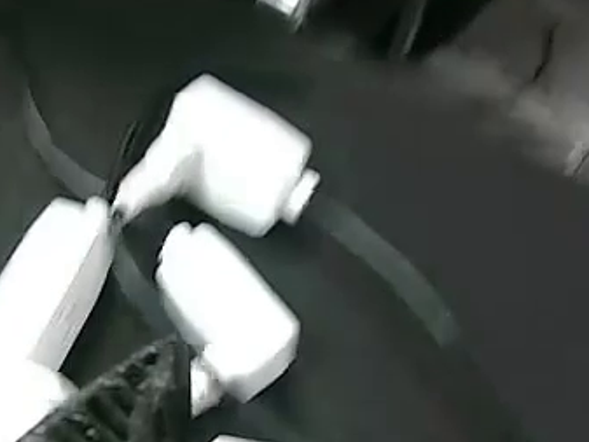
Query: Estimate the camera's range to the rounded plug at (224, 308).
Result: 241 millimeters
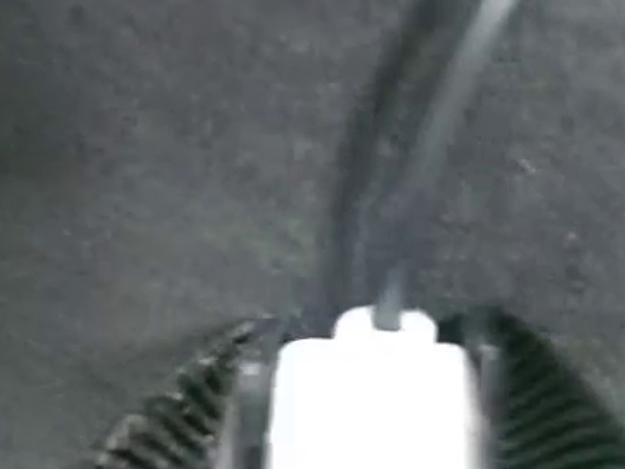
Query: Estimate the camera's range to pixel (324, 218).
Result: 113 millimeters
